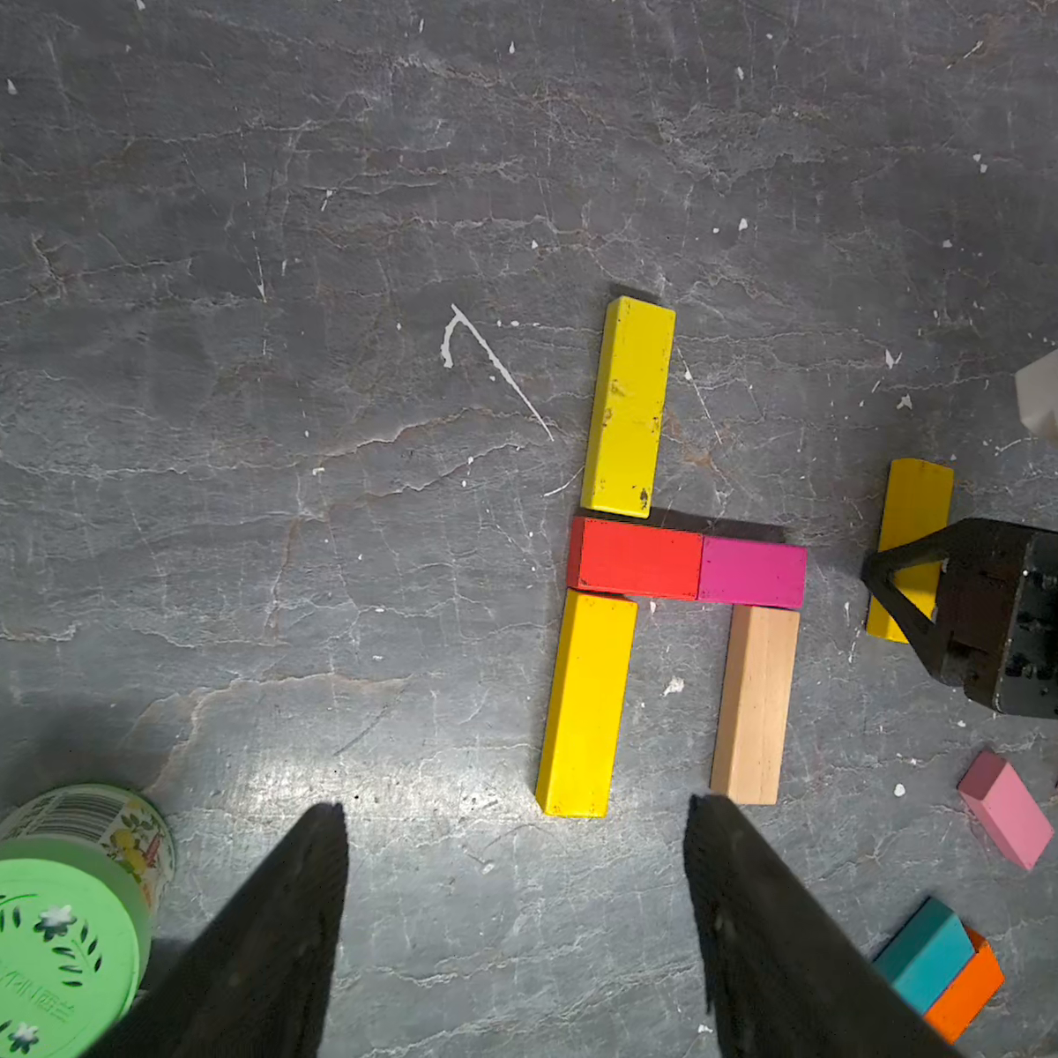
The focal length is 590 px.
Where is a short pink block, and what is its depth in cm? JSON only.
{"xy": [999, 799], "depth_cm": 32.8}
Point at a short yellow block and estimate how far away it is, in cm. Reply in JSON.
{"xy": [922, 482], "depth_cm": 31.2}
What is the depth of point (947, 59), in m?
0.332
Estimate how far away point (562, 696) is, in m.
0.255
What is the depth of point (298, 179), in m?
0.233
